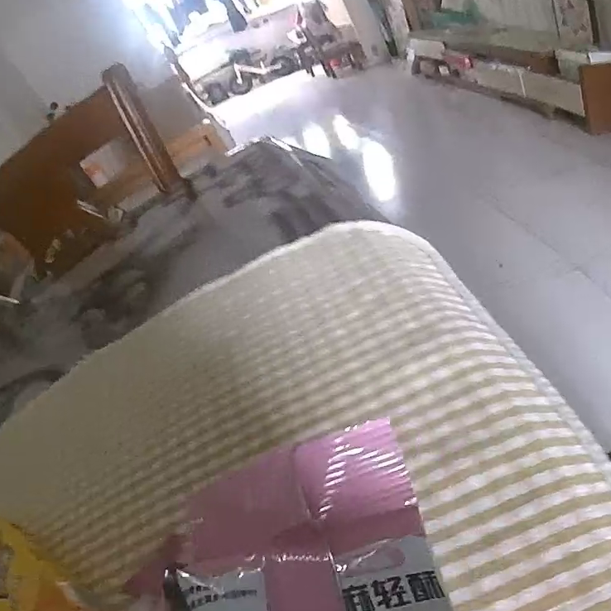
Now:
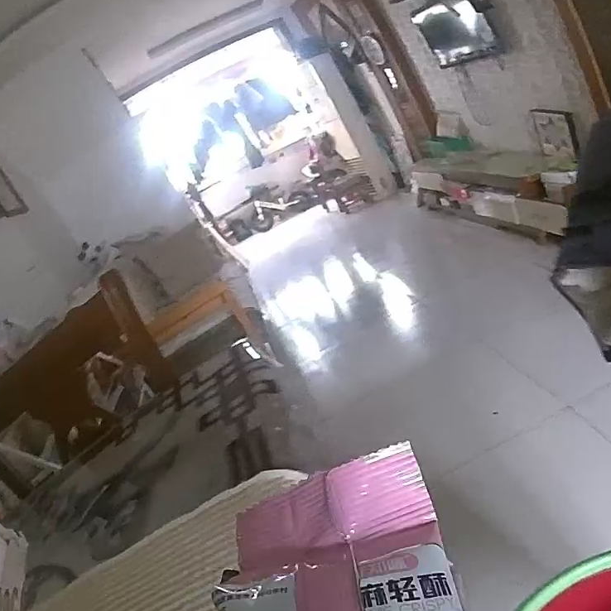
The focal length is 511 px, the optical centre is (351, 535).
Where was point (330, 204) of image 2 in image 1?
[316, 68]
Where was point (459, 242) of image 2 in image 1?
[457, 109]
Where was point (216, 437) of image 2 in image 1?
[247, 212]
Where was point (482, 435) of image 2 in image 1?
[486, 285]
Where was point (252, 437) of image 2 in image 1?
[300, 204]
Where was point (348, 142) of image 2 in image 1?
[341, 10]
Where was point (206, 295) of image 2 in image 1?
[190, 138]
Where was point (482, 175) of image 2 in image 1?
[489, 46]
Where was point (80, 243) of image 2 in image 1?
[49, 104]
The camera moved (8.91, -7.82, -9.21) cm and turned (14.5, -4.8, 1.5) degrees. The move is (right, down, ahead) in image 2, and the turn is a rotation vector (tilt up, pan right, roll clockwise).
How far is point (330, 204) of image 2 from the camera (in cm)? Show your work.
Match in image 1: (316, 68)
Lens distortion: too large to triangulate
Estimated depth ≈ 424.1 cm
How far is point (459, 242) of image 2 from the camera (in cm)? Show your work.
Match in image 1: (457, 109)
Lens distortion: too large to triangulate
Estimated depth ≈ 260.5 cm
